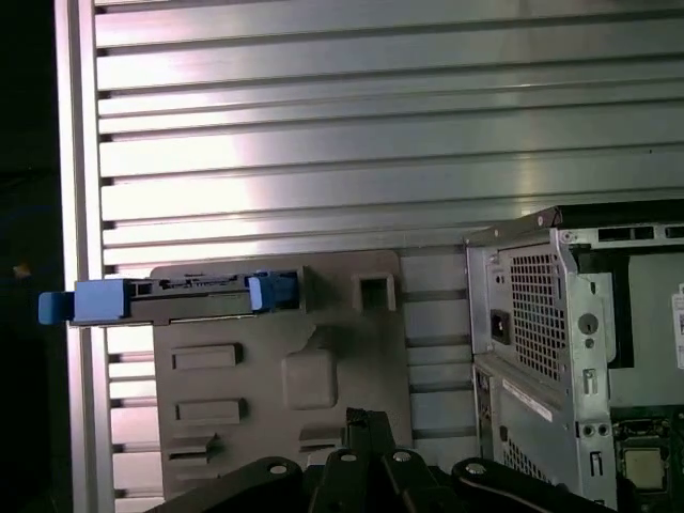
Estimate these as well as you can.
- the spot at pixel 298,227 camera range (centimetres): 37.5
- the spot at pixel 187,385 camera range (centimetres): 36.2
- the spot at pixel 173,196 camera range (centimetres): 37.8
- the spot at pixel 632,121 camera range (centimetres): 37.2
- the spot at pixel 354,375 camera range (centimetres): 36.3
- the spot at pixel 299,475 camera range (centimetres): 10.3
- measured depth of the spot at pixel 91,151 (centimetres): 38.0
